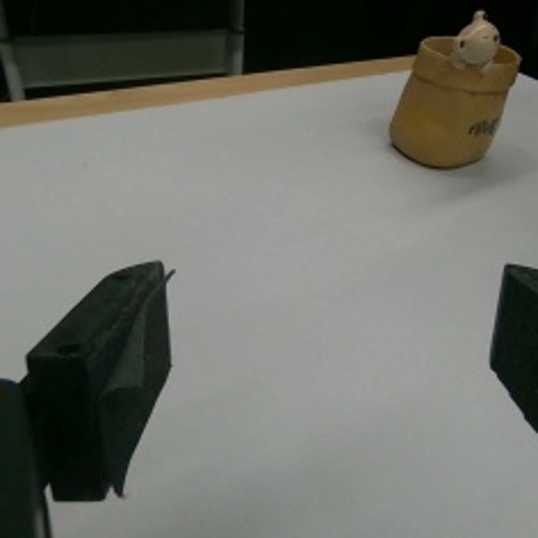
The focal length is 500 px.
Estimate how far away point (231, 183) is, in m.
0.335
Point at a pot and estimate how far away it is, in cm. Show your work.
Location: (454, 108)
Edges: (411, 72), (503, 107)
Apparent size = sqrt((503 - 411)**2 + (107 - 72)**2) = 98 px
Physical size ~ 7.3 cm
Distance from the camera = focal length * physical size / apparent size = 500 * 7.3 / 98 = 37.2 cm
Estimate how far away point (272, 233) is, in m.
0.295
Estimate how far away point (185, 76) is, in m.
1.756
